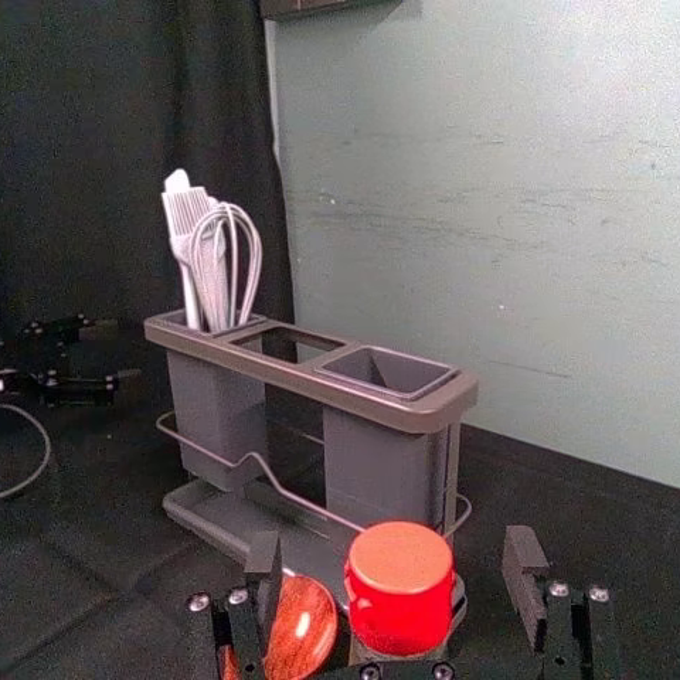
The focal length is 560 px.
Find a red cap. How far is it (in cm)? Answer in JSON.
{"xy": [400, 584], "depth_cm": 13.8}
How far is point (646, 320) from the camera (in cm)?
71.6
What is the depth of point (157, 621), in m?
0.35
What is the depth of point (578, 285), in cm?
75.5
